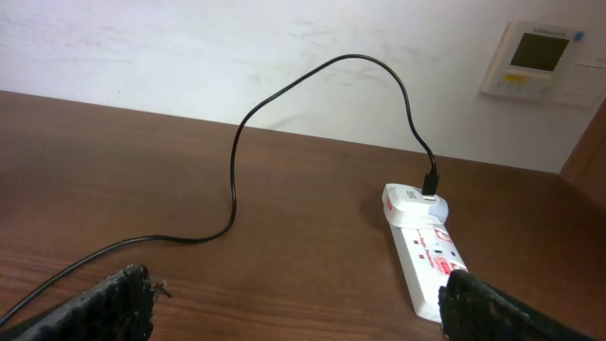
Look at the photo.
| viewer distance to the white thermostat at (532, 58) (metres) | 0.525 |
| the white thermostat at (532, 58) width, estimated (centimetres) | 13.6 |
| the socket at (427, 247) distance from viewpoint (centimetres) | 33.6 |
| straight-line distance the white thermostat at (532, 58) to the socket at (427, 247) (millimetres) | 426 |
